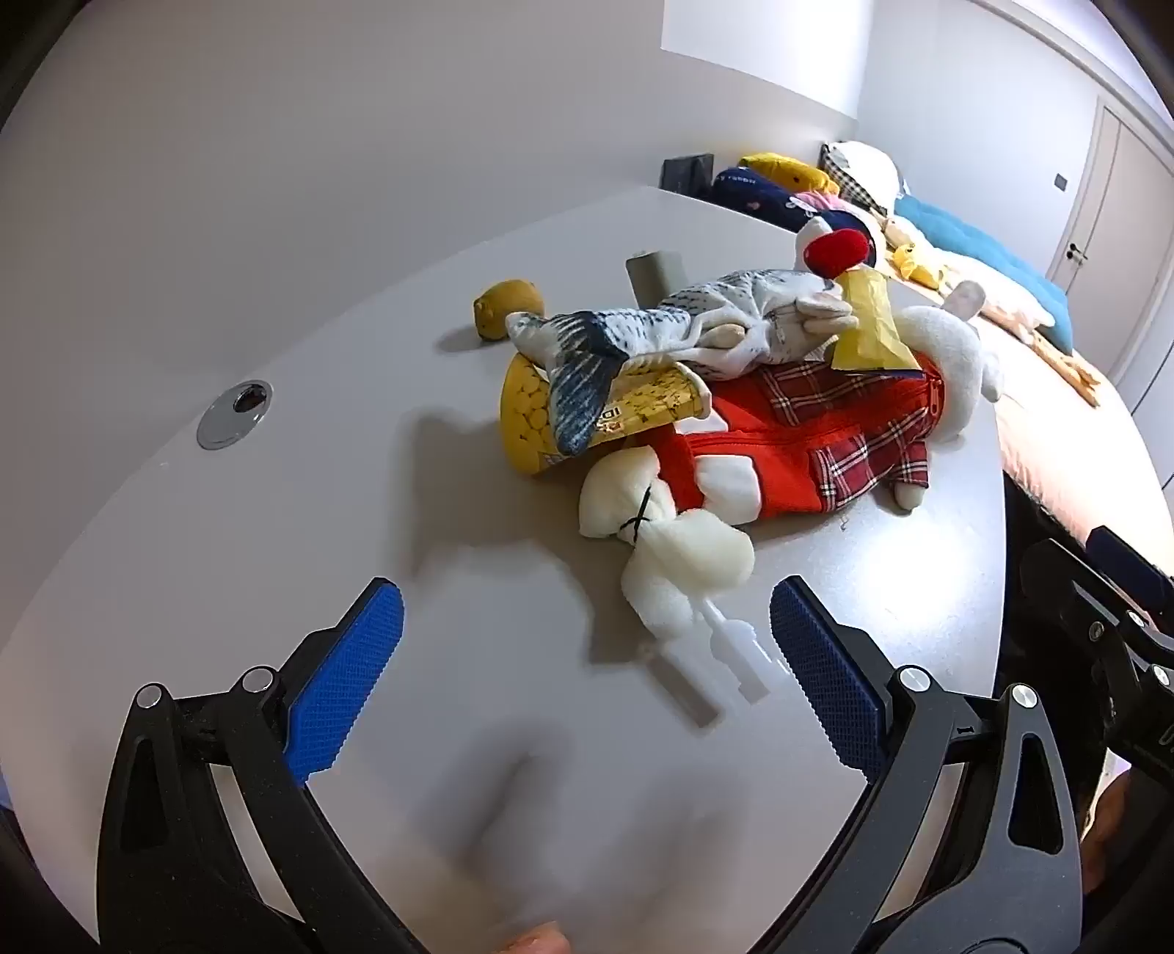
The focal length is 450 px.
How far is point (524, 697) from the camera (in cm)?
14.8
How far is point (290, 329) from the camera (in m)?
0.27
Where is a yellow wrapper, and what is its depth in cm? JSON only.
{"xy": [870, 323], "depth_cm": 19.1}
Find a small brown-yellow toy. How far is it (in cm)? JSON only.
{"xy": [507, 301], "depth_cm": 26.0}
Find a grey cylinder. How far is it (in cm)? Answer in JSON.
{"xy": [657, 276], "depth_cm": 25.8}
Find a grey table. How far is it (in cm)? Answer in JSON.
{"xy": [257, 514], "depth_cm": 18.7}
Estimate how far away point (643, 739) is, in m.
0.14
